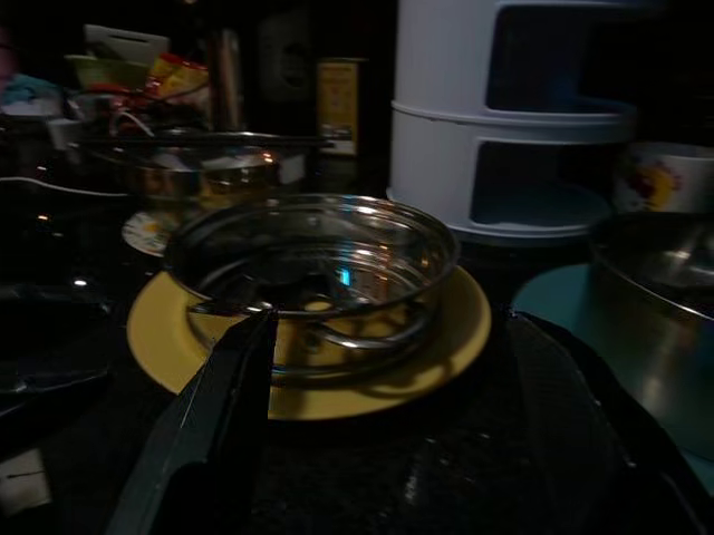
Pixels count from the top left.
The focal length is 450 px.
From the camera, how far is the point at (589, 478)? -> Close to 7.2 centimetres.
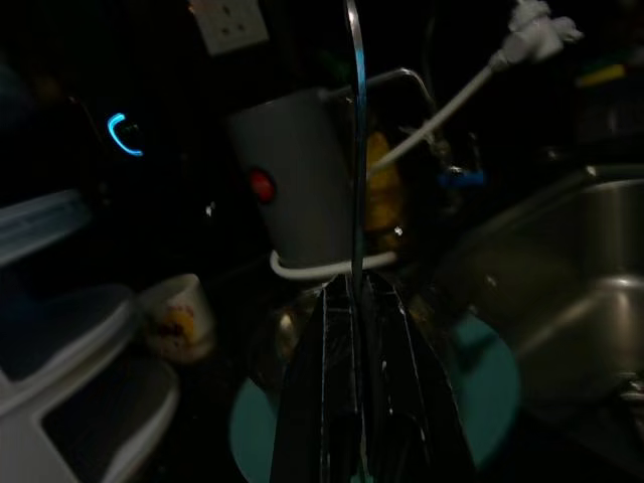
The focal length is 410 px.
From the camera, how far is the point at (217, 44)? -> Close to 54.4 centimetres.
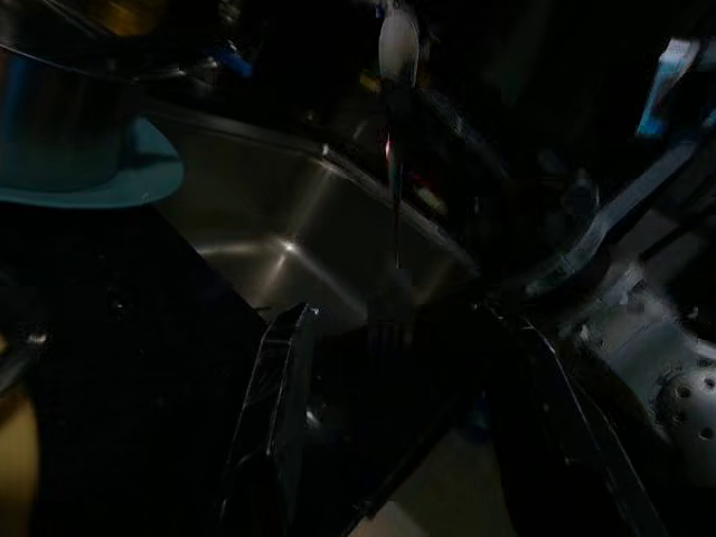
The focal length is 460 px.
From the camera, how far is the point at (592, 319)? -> Close to 20.5 centimetres.
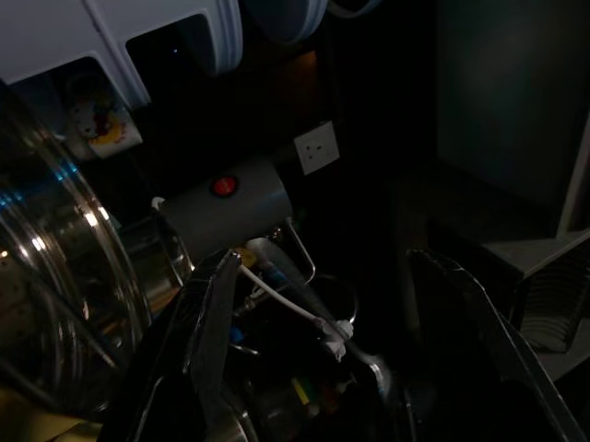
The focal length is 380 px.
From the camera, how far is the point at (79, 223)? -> Close to 24.2 centimetres.
